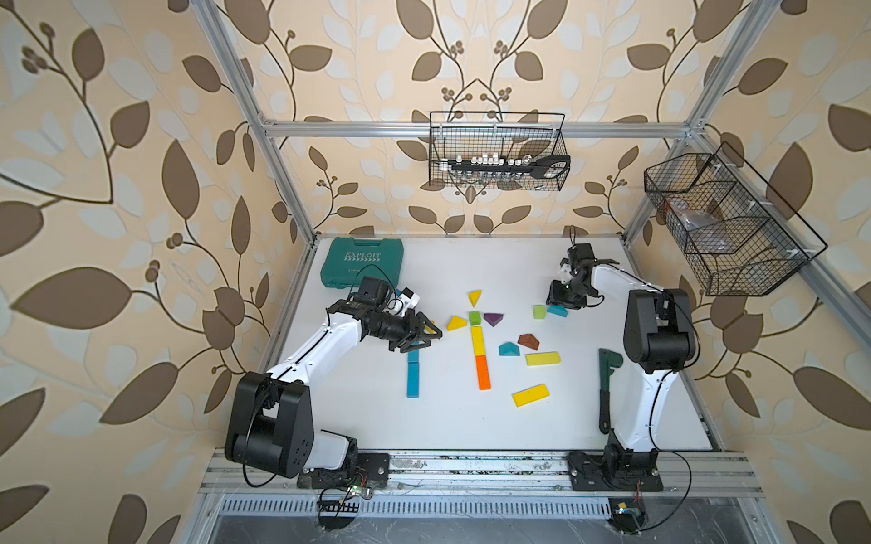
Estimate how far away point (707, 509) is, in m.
0.706
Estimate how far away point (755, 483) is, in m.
0.743
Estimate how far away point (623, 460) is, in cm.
64.7
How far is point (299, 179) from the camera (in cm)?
109.1
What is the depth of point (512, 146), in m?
0.983
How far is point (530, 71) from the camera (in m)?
0.834
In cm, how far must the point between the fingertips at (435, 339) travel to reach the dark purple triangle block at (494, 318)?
24.6
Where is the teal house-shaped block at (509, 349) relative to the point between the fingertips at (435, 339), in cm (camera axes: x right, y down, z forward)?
20.0, 5.3, 12.1
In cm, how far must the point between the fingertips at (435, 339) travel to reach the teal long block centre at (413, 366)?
15.4
